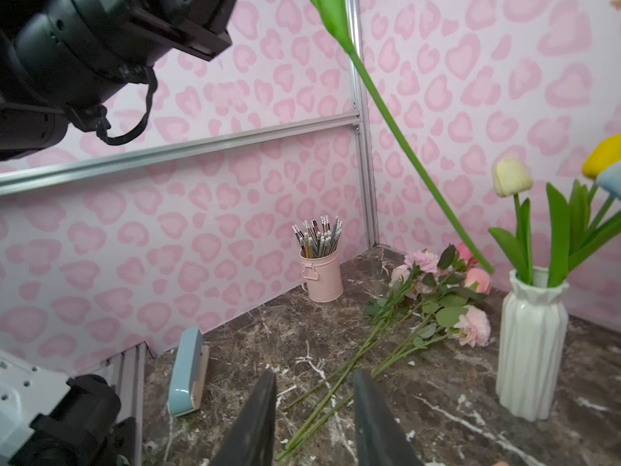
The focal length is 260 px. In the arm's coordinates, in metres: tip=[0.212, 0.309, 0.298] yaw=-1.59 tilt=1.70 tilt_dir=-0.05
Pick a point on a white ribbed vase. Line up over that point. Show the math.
White ribbed vase: pixel (534, 313)
Spot straight below the gripper: below the image
Offset right in the image ≈ 0.225 m
Offset up in the image ≈ 0.176 m
Image right, in the arm's axes = (cos(yaw), sin(yaw)) = (cos(-1.59), sin(-1.59)) = (-0.019, -1.000)
Image up, in the arm's axes = (-sin(yaw), cos(yaw)) = (1.000, -0.019)
Move = offset right × image right + offset up × image up = 0.225 × (-0.019, -1.000) + 0.176 × (1.000, -0.019) = (0.172, -0.228) m
Goal = tip + move = (0.212, 0.309) + (0.172, -0.228) = (0.384, 0.081) m
Length of the move = √(0.172² + (-0.228)²) = 0.286 m
Lined up already (within 0.02 m)? 0.286 ≥ 0.02, so no
